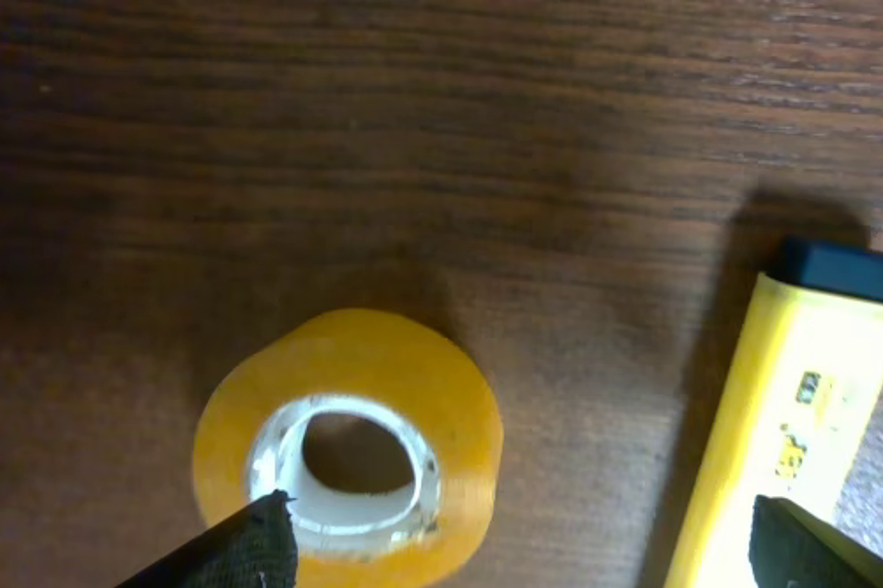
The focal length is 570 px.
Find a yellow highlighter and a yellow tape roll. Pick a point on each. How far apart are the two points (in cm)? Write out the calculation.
Yellow highlighter: pixel (827, 314), depth ≈ 9.7 cm
Yellow tape roll: pixel (362, 363), depth ≈ 9.9 cm
Gap across the image ≈ 8.0 cm
Depth gap = 9.9 - 9.7 = 0.2 cm
Total distance = √(gap across the image² + depth gap²) = √(8.0² + 0.2²) = 8.0 cm
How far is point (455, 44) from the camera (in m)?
0.10
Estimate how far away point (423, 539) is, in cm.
10.6
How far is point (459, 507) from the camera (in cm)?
10.4
